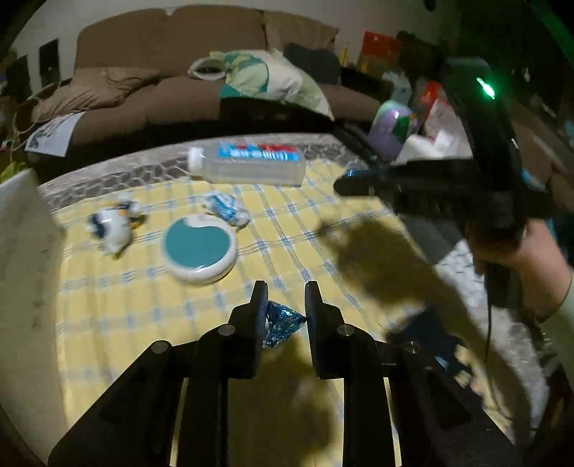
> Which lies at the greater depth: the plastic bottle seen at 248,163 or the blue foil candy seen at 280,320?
the plastic bottle
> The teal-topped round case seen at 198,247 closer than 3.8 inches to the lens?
no
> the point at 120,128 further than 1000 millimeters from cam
no
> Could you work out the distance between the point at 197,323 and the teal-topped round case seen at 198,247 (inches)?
approximately 2.7 inches
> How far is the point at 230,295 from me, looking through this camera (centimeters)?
approximately 18.8 centimeters
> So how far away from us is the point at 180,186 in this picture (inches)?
approximately 10.8 inches
